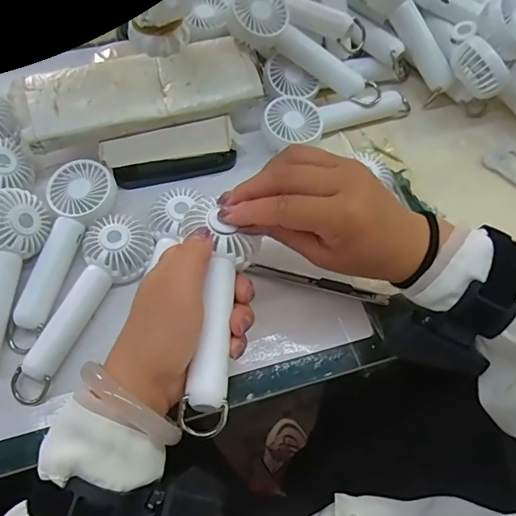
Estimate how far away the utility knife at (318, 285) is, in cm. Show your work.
Opposite edges: (248, 266), (388, 301)
Real size parallel to the image plane ~ 12.4 cm
Size in pixels = sqrt((388 - 248)**2 + (301 - 266)**2) = 144 px
Focal length ~ 450 px
Distance from the camera = focal length * real size / size in pixels = 450 * 12.4 / 144 = 38.8 cm
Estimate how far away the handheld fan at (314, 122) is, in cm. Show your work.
Opposite edges: (261, 128), (404, 98)
Real size parallel to the image plane ~ 14.6 cm
Size in pixels = sqrt((404 - 261)**2 + (128 - 98)**2) = 146 px
Distance from the camera = focal length * real size / size in pixels = 450 * 14.6 / 146 = 45.0 cm
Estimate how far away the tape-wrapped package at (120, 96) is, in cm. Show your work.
Opposite edges: (16, 115), (253, 63)
Real size parallel to the image plane ~ 22.4 cm
Size in pixels = sqrt((253 - 16)**2 + (115 - 63)**2) = 243 px
Distance from the camera = focal length * real size / size in pixels = 450 * 22.4 / 243 = 41.5 cm
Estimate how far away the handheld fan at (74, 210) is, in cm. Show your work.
Opposite edges: (106, 167), (7, 342)
Real size parallel to the image plane ~ 16.7 cm
Size in pixels = sqrt((106 - 7)**2 + (342 - 167)**2) = 201 px
Distance from the camera = focal length * real size / size in pixels = 450 * 16.7 / 201 = 37.4 cm
